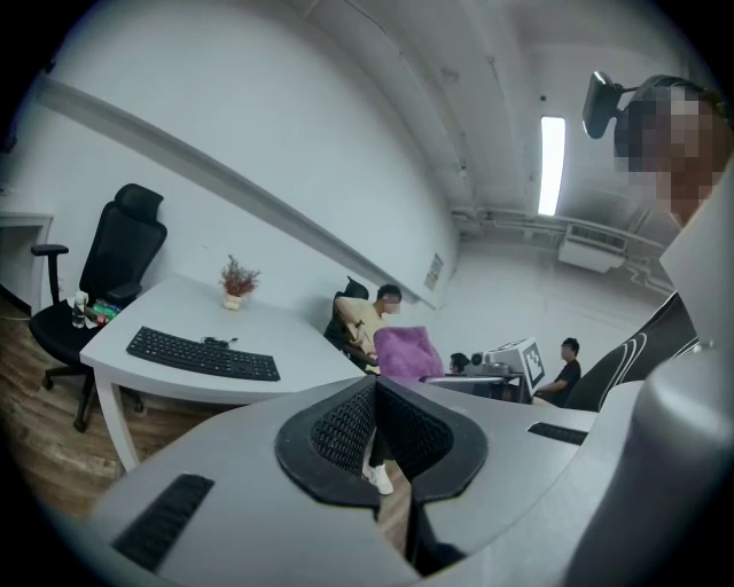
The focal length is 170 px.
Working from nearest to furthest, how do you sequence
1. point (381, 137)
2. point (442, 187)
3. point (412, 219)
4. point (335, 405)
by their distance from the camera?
point (335, 405), point (381, 137), point (412, 219), point (442, 187)

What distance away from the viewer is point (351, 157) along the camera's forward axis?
126.1cm

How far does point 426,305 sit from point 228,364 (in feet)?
9.62

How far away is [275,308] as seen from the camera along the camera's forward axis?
123.0cm

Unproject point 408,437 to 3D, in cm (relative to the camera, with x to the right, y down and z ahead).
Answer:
(1.9, 7.4, 7.3)

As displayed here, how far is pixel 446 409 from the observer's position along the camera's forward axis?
6.5cm

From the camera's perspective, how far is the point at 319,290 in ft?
5.15

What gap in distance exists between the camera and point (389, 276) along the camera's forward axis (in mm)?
2061

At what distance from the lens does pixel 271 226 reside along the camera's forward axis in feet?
3.72

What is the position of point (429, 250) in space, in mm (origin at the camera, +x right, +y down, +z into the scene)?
(869, -663, 2504)

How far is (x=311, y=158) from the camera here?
3.441 ft

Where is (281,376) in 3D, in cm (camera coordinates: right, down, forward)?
(-30.1, 27.5, 50.7)

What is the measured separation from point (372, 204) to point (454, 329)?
8.428 ft

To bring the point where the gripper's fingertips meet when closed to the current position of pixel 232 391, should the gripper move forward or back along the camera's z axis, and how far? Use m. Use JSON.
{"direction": "forward", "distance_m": 0.226}

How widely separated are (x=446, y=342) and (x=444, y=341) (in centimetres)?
5.0

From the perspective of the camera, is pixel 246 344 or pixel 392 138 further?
pixel 392 138

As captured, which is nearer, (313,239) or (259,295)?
(259,295)

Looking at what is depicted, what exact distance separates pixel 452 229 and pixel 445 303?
141.1cm

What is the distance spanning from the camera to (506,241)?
2786 mm

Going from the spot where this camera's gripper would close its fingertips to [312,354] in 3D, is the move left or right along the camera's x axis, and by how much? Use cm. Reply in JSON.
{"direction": "left", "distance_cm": 29.6}

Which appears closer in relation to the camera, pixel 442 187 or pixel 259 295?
pixel 259 295

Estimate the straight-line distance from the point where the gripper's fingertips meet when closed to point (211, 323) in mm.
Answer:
800

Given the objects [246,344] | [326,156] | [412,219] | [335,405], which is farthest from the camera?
[412,219]

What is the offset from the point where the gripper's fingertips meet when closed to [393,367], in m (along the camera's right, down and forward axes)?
(0.015, 0.022, 0.060)

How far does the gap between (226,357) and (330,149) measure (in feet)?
4.98

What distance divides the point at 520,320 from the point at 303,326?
313.4 cm

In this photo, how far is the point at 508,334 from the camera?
2.37 metres
